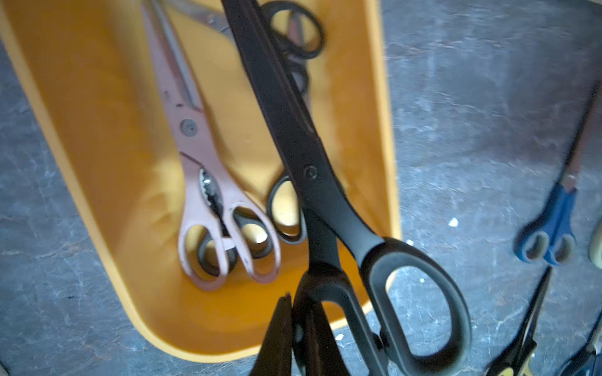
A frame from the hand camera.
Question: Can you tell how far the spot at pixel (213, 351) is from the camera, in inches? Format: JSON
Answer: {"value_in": 5}

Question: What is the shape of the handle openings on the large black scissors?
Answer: The handle openings are elongated ovals.

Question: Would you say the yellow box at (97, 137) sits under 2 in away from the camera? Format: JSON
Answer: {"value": false}

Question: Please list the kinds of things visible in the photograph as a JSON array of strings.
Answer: ["scissors", "tray", "gripper", "marbled surface"]

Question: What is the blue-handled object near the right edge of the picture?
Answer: A pair of scissors

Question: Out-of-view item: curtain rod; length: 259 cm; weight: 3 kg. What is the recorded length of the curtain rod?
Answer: 259 cm

